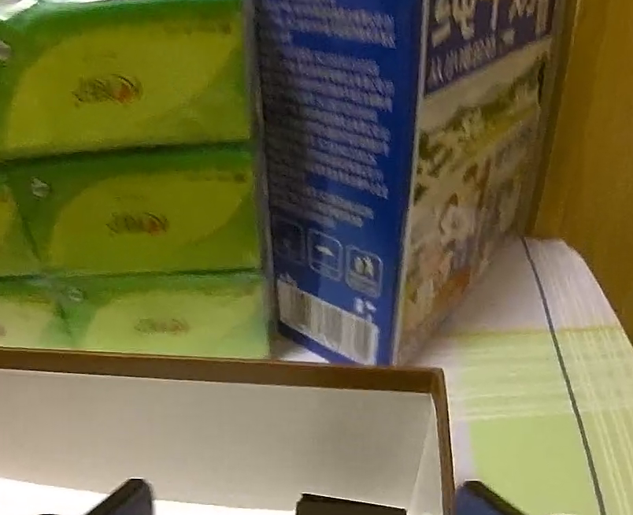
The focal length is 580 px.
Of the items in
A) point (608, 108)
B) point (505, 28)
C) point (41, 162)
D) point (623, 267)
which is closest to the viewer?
point (41, 162)

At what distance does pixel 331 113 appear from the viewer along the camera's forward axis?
27.9cm

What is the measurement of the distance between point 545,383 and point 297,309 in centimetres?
17.1

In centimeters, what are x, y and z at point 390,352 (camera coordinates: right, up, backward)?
(4.4, -5.6, -34.4)

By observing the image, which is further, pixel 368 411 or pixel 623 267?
pixel 623 267

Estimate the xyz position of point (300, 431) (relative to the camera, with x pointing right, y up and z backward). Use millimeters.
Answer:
(-7, -74, -242)

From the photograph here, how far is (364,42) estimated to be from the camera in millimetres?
248

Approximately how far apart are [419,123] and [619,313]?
1.347 feet

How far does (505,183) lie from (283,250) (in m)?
0.17

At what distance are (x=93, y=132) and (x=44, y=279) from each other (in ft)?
0.35

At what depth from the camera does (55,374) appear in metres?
0.23

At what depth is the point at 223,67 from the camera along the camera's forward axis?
25.1 centimetres

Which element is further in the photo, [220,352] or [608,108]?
[608,108]

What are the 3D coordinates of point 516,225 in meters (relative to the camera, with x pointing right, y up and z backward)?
(0.171, 0.031, -0.486)

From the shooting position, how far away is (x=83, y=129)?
267 millimetres

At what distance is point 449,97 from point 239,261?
0.14 metres

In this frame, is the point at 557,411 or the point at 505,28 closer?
the point at 505,28

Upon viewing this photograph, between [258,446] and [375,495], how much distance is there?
6.5cm

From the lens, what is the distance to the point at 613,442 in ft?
1.05

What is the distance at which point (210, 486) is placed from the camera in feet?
0.90

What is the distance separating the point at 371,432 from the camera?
0.24 meters

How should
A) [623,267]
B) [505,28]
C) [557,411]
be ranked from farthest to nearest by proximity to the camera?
[623,267]
[557,411]
[505,28]

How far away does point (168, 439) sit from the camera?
253mm
